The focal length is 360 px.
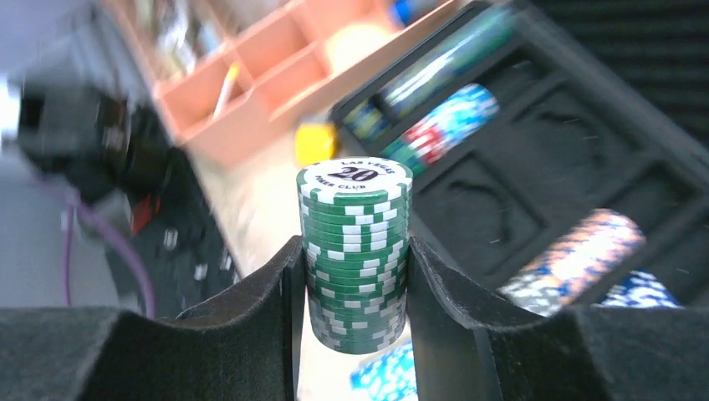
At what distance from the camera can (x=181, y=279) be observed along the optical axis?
38.5 cm

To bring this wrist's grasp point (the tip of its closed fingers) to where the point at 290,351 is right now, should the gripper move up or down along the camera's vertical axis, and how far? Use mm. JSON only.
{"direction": "down", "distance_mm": 22}

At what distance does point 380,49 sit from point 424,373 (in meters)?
0.353

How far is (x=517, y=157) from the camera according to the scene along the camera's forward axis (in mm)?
314

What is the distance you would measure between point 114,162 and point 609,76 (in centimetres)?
44.7

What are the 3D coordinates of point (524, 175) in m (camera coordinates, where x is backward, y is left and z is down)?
(-0.309, -0.139, -0.026)

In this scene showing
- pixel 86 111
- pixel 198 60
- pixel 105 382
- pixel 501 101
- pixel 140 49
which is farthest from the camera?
pixel 198 60

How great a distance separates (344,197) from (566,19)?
0.351 meters

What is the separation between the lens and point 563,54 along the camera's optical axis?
333 mm

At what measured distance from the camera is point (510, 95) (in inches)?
13.58

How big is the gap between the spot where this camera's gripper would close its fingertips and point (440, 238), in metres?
0.172

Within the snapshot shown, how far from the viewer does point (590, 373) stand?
0.104 feet

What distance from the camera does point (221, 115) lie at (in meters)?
0.333

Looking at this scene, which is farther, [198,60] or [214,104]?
[198,60]

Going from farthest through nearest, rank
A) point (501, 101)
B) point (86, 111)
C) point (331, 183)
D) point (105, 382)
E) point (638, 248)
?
1. point (501, 101)
2. point (86, 111)
3. point (638, 248)
4. point (331, 183)
5. point (105, 382)

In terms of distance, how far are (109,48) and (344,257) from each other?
55.0cm

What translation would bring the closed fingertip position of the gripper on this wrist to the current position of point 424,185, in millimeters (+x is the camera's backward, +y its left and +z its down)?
(-172, -57, -34)

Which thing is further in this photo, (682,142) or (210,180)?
(210,180)

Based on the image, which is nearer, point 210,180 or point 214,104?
point 214,104

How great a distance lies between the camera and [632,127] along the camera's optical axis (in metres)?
0.306

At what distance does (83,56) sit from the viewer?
1.606 ft

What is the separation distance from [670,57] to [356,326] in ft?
1.172

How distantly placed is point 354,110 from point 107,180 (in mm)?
231

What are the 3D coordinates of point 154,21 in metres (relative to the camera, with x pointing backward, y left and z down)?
(-0.425, 0.245, -0.220)

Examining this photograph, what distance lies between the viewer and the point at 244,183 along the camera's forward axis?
0.408 metres

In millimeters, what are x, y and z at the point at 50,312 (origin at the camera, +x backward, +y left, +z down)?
(-34, 30, 10)

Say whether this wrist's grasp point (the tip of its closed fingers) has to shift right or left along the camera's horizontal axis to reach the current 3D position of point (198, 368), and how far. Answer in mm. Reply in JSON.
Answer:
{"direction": "left", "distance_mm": 20}
